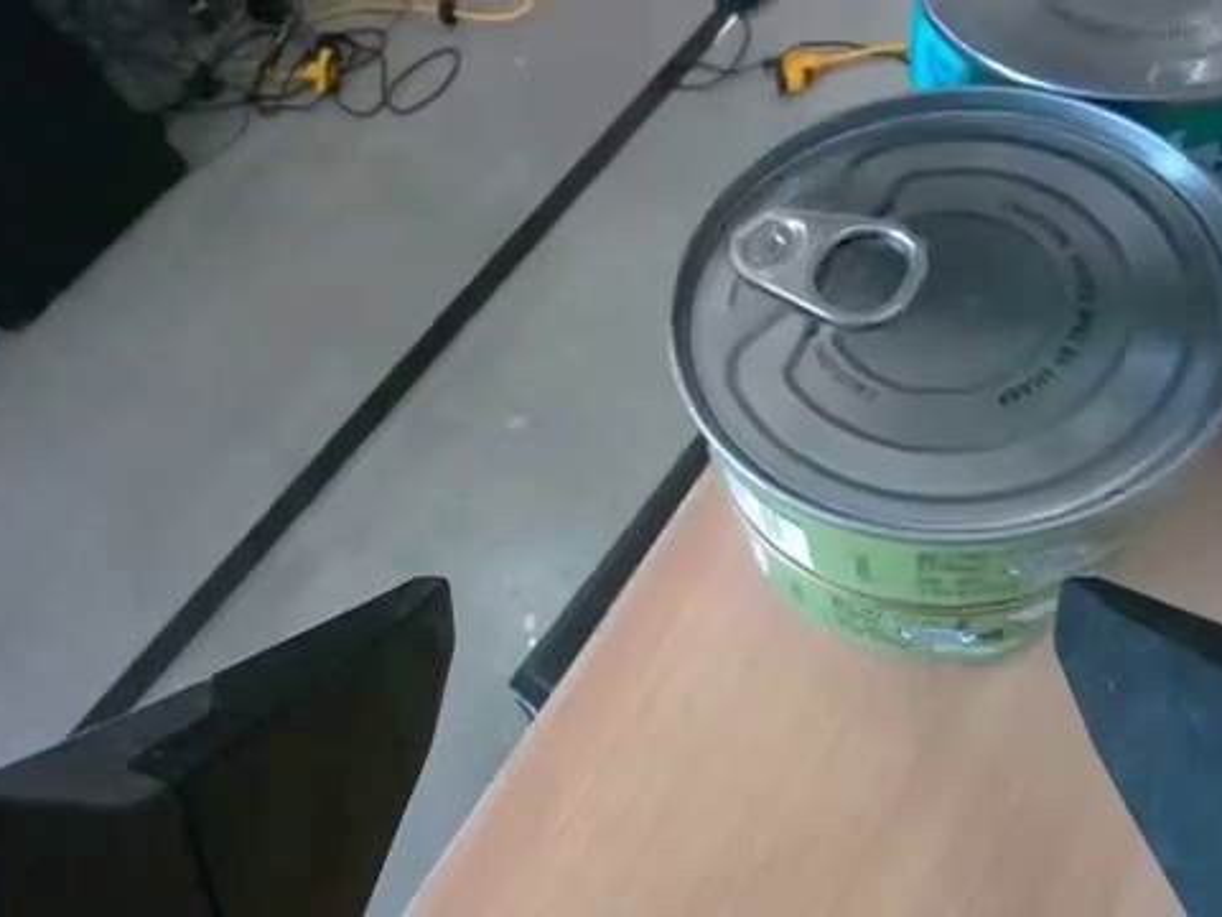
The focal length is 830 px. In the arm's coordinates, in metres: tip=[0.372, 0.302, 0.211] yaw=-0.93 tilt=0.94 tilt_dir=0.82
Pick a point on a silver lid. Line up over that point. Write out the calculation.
Silver lid: at (968, 319)
Spot straight below the gripper: (815, 726)
Gap right in the image ≈ 0.033 m
Gap up in the image ≈ 0.040 m
Image right, in the arm's axes = (cos(yaw), sin(yaw)) = (cos(-0.93), sin(-0.93)) = (0.598, -0.802)
Image up, in the arm's axes = (-sin(yaw), cos(yaw)) = (0.802, 0.598)
Move = gap right · image right + gap up · image up = 0.033 · (0.598, -0.802) + 0.040 · (0.802, 0.598) = (0.052, -0.003) m
Target = tip + move = (0.372, 0.302) + (0.052, -0.003) = (0.424, 0.299) m
Length of the move = √(0.052² + (-0.003)²) = 0.052 m
Already lined up (within 0.02 m)? 0.052 ≥ 0.02, so no
